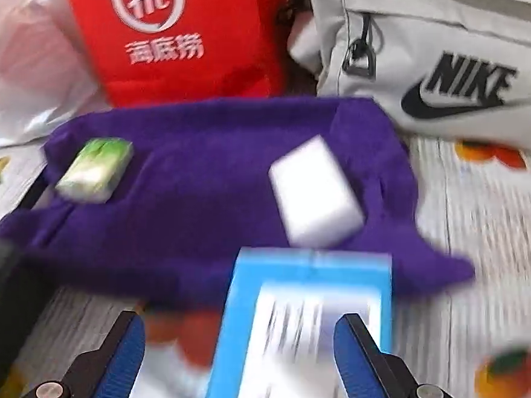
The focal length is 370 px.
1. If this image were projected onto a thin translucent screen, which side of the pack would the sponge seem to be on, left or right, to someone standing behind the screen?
Left.
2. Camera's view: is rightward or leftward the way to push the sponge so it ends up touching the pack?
Leftward.
